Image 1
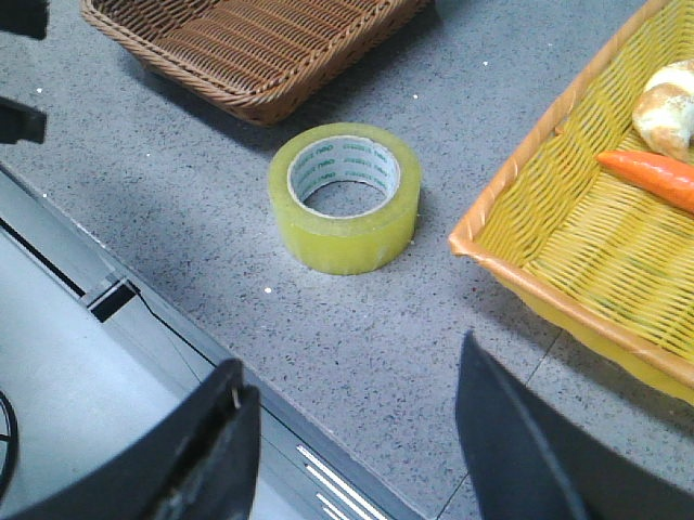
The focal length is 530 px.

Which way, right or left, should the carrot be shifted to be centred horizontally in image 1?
Left
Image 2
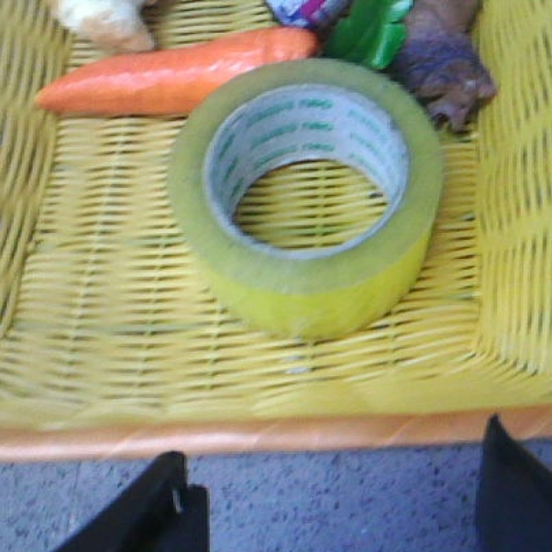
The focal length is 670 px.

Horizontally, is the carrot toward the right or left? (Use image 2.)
Left
